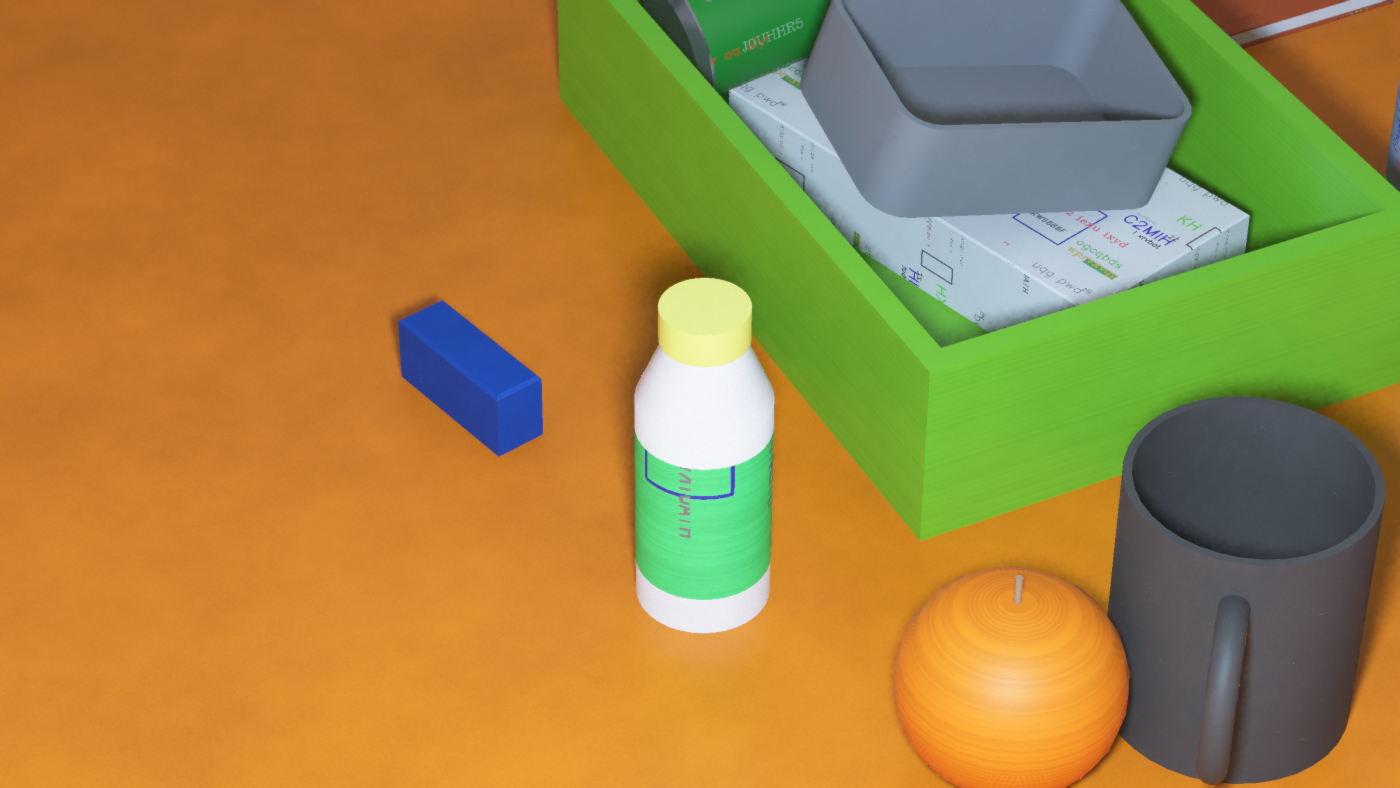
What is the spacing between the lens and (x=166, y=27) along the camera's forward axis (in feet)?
4.91

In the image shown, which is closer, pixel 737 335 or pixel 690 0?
pixel 737 335

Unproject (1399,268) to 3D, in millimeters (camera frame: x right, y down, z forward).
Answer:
(248, -45, 1281)

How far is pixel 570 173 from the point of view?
141.8 cm

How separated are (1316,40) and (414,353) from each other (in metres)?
0.43

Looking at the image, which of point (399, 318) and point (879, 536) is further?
point (399, 318)

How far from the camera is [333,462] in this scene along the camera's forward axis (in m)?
1.28

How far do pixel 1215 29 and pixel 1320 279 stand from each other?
0.14 m

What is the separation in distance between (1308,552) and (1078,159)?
188 mm

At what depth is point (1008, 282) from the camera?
1.31 meters

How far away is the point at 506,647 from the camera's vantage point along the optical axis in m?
1.21

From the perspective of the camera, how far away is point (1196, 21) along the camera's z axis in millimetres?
1368

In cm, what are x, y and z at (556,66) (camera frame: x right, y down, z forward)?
(-5.9, -13.4, 147.6)

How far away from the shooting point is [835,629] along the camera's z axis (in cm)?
121.4

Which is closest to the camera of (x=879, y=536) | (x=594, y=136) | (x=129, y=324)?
(x=879, y=536)

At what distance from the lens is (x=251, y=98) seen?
1.46 m

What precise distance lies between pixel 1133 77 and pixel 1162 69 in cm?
1.8
